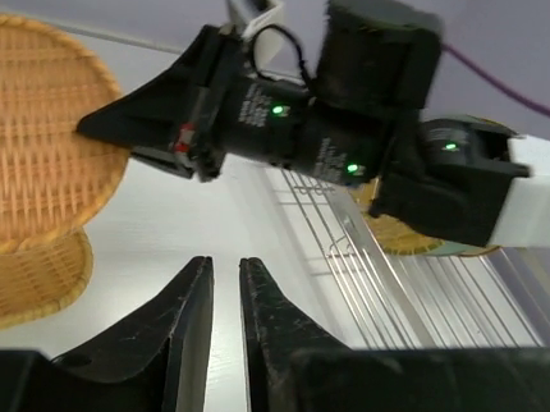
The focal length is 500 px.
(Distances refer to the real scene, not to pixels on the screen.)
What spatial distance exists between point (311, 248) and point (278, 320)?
546 millimetres

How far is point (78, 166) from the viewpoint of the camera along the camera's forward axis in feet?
1.134

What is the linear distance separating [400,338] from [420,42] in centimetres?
42.0

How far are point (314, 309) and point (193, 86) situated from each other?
1.049ft

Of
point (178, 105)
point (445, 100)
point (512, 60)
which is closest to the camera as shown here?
point (178, 105)

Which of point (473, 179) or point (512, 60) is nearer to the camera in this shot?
point (473, 179)

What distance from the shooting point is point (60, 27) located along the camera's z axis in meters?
0.662

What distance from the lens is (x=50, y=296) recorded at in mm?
381

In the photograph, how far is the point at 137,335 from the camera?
0.084 metres

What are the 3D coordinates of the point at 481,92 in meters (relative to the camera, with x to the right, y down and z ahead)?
(0.372, -0.205, 0.927)

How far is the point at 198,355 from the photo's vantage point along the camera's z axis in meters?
0.110

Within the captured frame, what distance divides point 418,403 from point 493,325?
2.628ft

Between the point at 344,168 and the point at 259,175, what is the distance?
13.62 inches

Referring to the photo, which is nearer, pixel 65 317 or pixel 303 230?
pixel 65 317

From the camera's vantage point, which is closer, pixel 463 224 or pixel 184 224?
pixel 463 224

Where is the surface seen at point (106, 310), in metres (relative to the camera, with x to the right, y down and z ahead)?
(-0.148, 0.092, 0.430)

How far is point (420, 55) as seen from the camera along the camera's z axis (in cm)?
29.3

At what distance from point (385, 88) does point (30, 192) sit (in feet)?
0.794

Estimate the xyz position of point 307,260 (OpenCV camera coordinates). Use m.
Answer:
(0.039, 0.067, 0.617)

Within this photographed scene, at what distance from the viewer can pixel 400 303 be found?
2.162 feet

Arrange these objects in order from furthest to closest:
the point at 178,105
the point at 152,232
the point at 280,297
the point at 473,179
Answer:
the point at 152,232, the point at 178,105, the point at 473,179, the point at 280,297

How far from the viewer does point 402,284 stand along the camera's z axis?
27.18 inches

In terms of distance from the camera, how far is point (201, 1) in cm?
74.2
